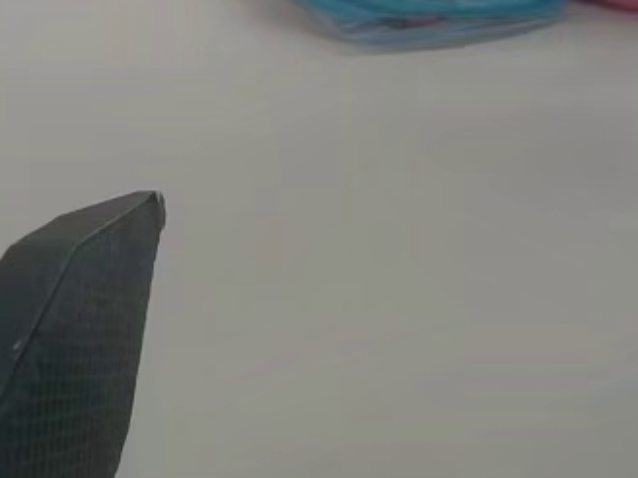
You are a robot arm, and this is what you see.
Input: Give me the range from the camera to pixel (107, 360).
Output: 81 millimetres
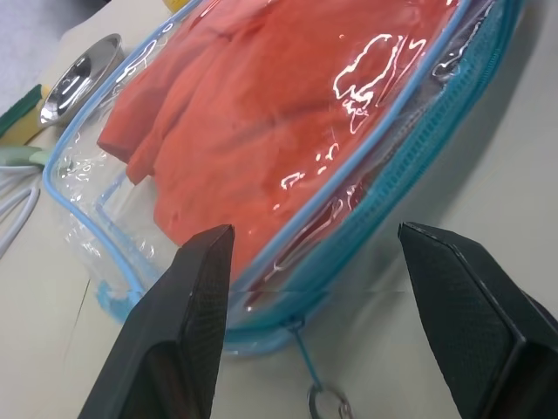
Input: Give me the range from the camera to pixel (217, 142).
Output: 153 millimetres
